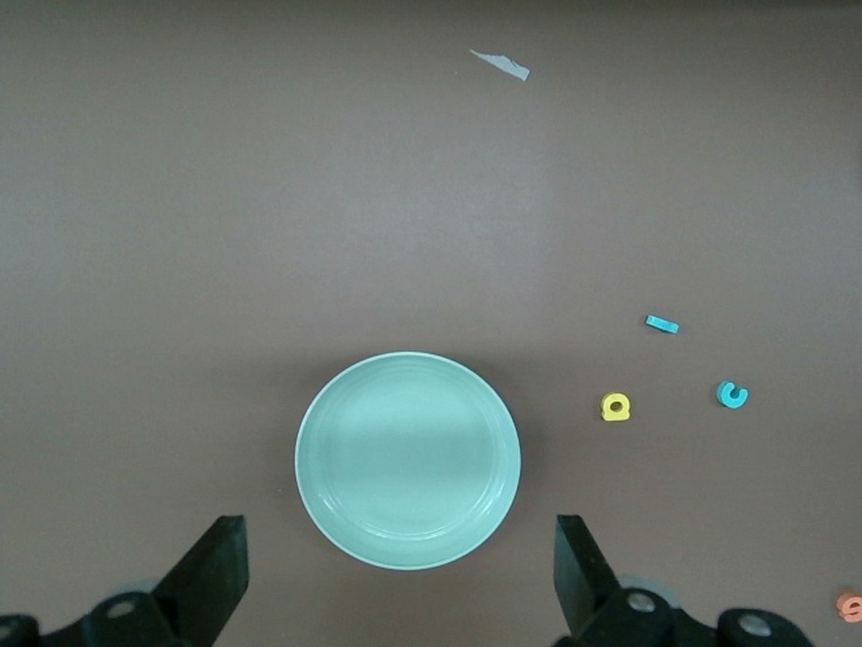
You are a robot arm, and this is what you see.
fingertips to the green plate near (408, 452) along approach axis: 30.6 cm
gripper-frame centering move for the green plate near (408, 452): 1.4 cm to the left and 7.7 cm down
